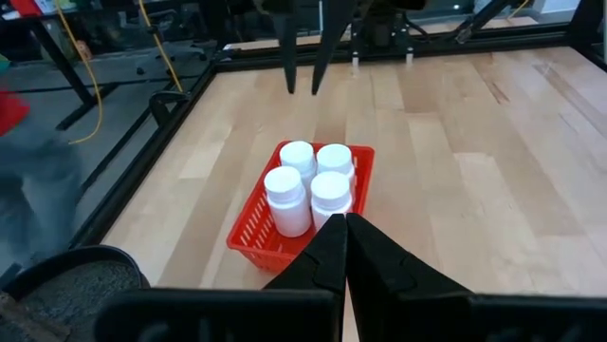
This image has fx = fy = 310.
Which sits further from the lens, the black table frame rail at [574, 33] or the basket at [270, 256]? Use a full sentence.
Seen from the camera, of the basket at [270, 256] and the black table frame rail at [574, 33] the further one is the black table frame rail.
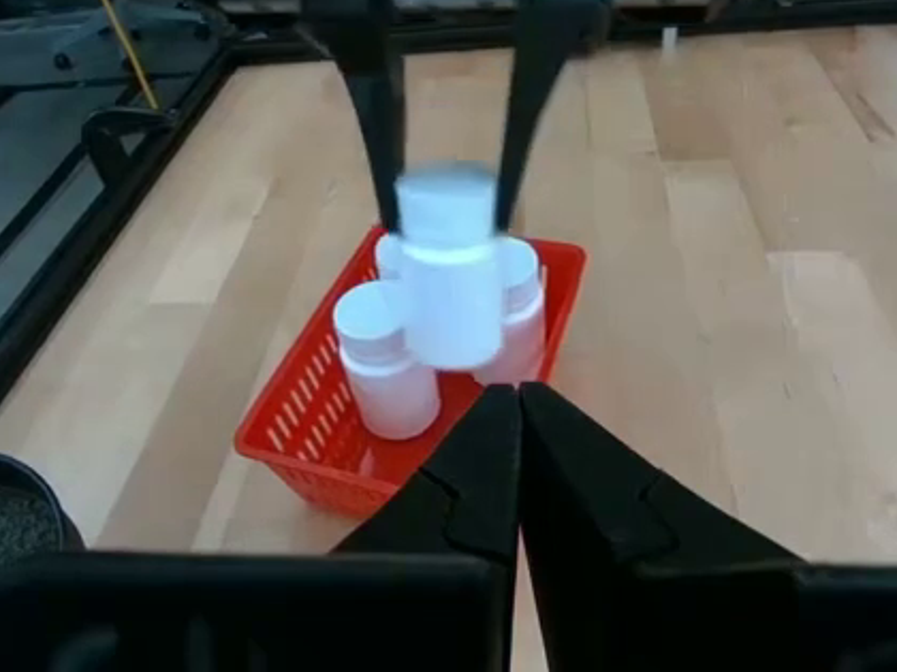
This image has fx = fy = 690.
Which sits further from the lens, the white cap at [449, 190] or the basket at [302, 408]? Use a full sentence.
Seen from the camera, of the basket at [302, 408] and the white cap at [449, 190] the further one is the basket.
